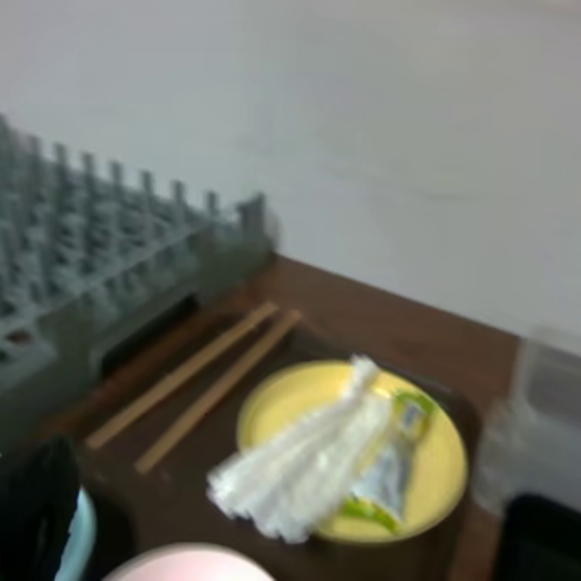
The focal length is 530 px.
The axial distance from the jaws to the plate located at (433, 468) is 0.254 meters.
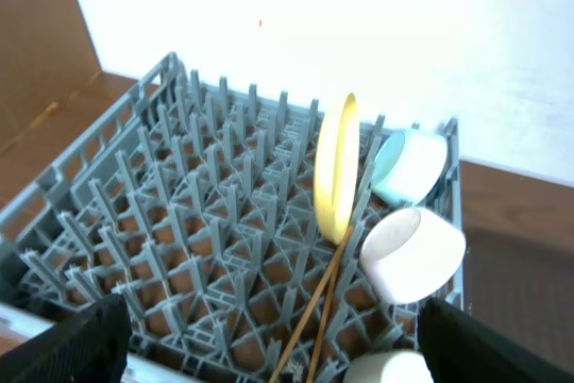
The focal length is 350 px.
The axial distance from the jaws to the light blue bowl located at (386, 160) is 0.372 meters.
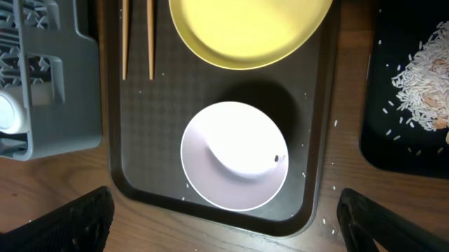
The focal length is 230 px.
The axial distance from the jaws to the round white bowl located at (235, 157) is 0.174 meters.
